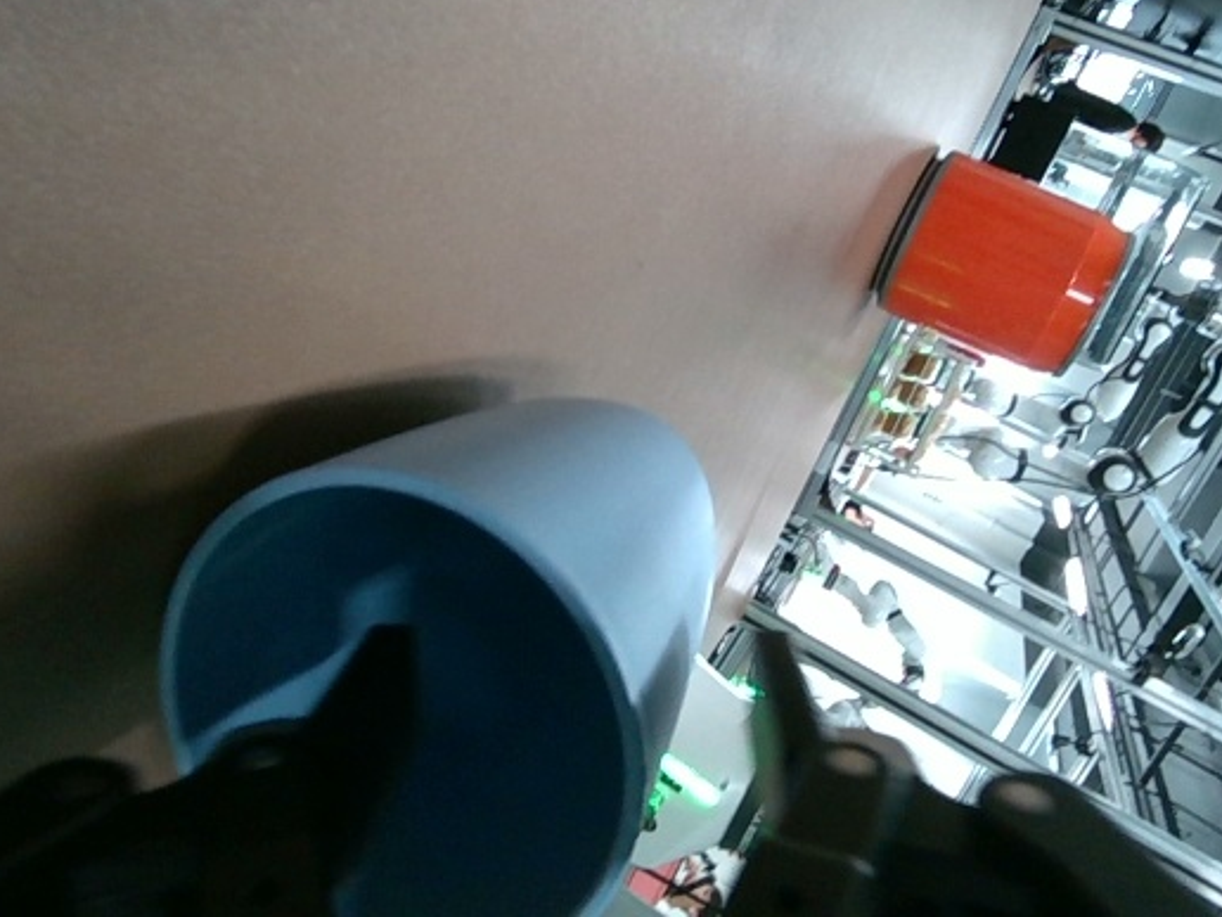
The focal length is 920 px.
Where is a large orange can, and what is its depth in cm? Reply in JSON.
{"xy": [998, 264], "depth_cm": 89.1}
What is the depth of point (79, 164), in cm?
9.5
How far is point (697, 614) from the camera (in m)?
0.170
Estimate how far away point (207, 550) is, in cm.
13.4
